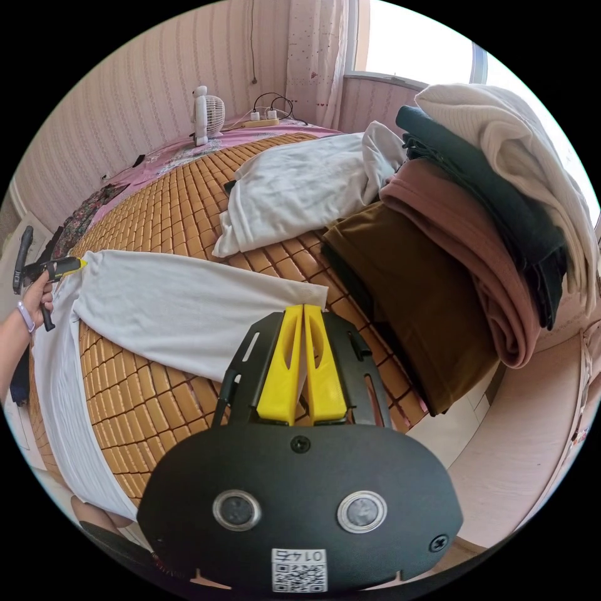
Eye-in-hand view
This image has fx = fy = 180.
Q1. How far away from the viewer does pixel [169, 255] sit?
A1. Approximately 19.8 cm.

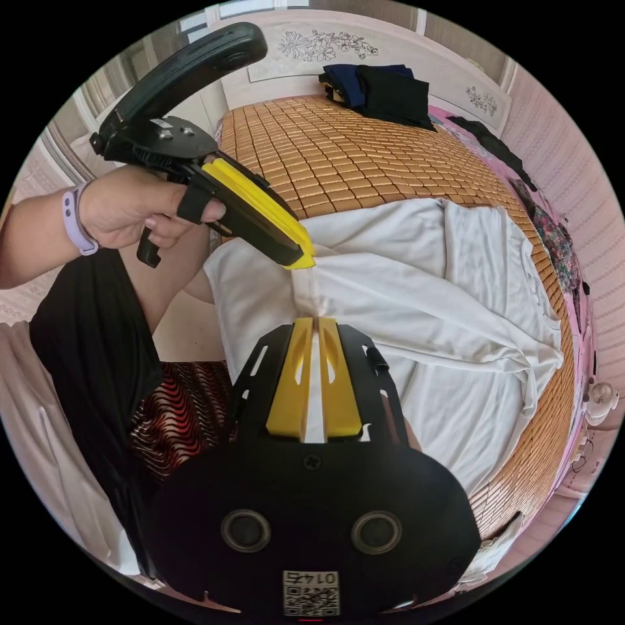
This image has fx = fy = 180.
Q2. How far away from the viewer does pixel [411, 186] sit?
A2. Approximately 24.6 cm.

